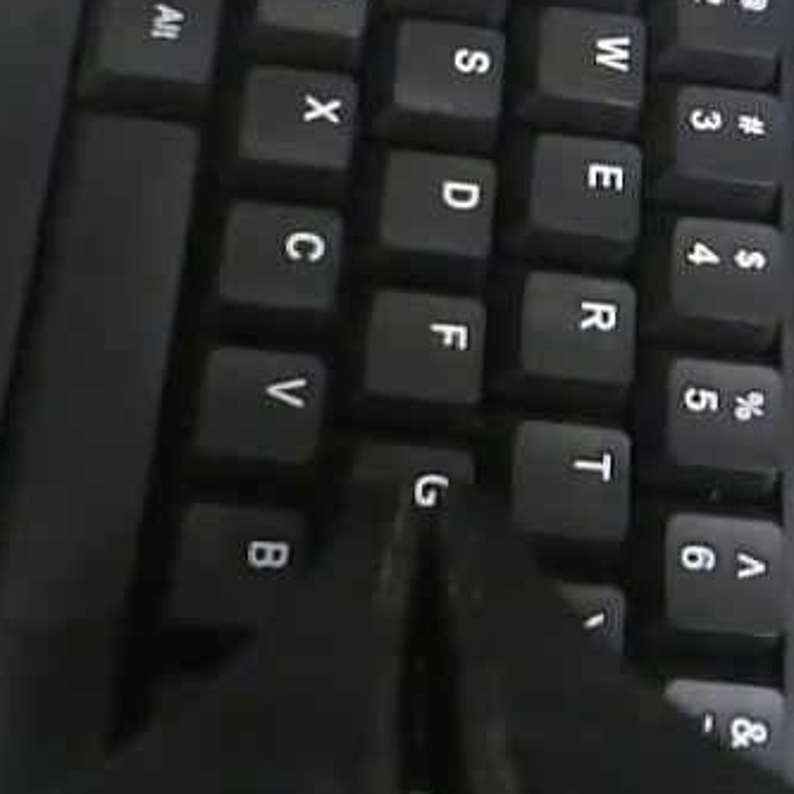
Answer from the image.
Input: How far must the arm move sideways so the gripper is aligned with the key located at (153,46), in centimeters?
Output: left by 3.4 cm
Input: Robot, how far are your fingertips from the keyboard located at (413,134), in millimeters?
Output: 64 mm
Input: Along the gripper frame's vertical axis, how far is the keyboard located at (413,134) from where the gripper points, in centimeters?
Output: up by 4.1 cm
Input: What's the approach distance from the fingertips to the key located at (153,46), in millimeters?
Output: 53 mm
